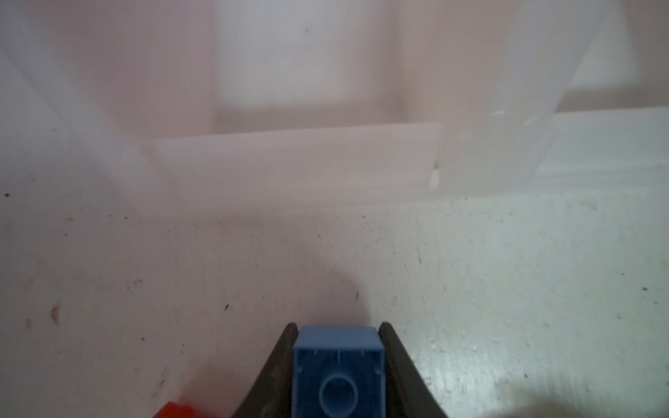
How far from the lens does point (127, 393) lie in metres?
0.106

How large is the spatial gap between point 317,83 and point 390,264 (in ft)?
0.294

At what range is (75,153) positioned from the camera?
4.57 inches

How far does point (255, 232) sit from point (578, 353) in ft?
0.516

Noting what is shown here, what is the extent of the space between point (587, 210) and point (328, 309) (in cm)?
13.0

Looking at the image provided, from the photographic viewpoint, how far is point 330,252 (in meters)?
0.112

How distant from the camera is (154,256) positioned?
112 mm

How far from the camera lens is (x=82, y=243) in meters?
0.112

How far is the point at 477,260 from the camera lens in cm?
11.0

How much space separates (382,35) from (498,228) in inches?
4.13

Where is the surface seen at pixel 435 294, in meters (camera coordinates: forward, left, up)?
(0.110, -0.046, -0.039)

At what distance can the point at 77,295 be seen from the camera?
4.33 inches

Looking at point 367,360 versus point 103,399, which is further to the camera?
point 103,399

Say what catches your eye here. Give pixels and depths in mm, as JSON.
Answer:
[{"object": "blue rectangular plastic brick", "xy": [338, 380], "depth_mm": 76}]

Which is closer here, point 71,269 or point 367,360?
point 367,360

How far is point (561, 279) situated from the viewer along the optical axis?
0.109m

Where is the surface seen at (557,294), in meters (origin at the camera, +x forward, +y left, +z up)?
(0.108, -0.102, -0.039)
